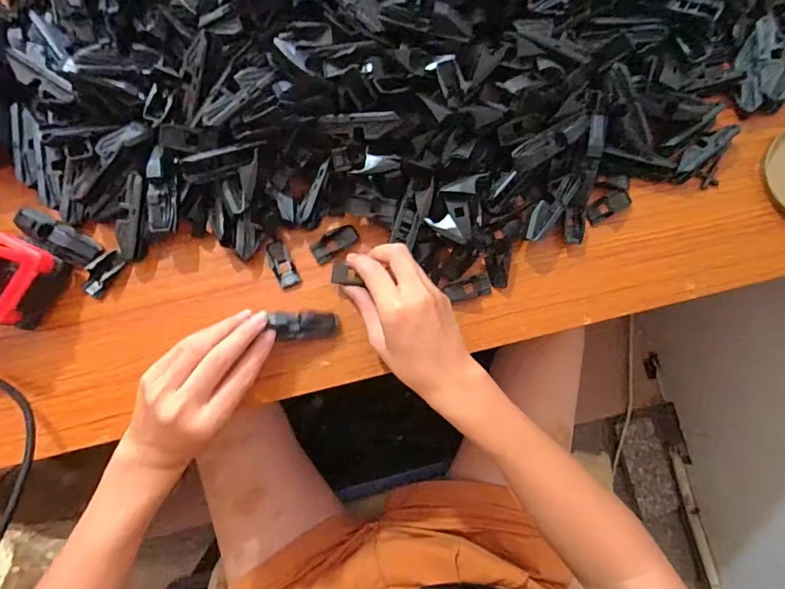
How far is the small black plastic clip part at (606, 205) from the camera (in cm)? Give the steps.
Opposite edges: (586, 216), (629, 195)
Real size ≈ 4.3 cm
Size in pixels = √((629 − 586)² + (216 − 195)²) = 48 px
Focal length ≈ 450 px
Depth = focal length × real size ÷ size in pixels = 450 × 4.3 ÷ 48 = 40.3 cm
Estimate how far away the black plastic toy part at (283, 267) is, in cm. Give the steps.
Opposite edges: (270, 240), (293, 288)
Real size ≈ 4.4 cm
Size in pixels = √((293 − 270)² + (288 − 240)²) = 53 px
Depth = focal length × real size ÷ size in pixels = 450 × 4.4 ÷ 53 = 37.4 cm
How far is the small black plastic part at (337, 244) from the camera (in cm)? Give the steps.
Opposite edges: (312, 255), (356, 229)
Real size ≈ 4.4 cm
Size in pixels = √((356 − 312)² + (255 − 229)²) = 51 px
Depth = focal length × real size ÷ size in pixels = 450 × 4.4 ÷ 51 = 38.8 cm
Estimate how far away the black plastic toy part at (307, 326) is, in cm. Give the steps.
Opposite edges: (266, 327), (340, 324)
Real size ≈ 5.9 cm
Size in pixels = √((340 − 266)² + (327 − 324)²) = 74 px
Depth = focal length × real size ÷ size in pixels = 450 × 5.9 ÷ 74 = 35.9 cm
